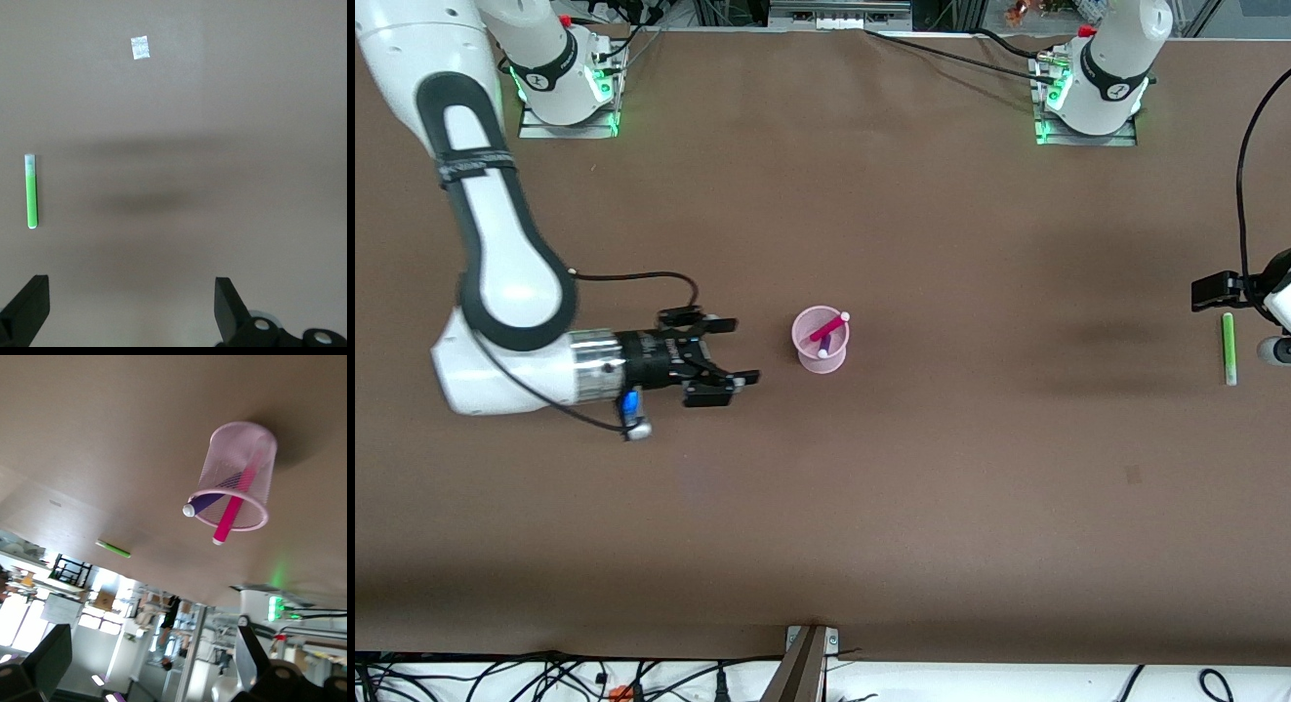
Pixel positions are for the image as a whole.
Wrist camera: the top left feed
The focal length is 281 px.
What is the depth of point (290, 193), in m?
0.469
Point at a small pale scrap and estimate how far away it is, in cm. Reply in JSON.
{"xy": [141, 48], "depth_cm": 40.6}
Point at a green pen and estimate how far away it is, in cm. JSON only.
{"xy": [32, 197], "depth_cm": 47.2}
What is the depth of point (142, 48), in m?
0.405
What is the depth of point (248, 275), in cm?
52.0
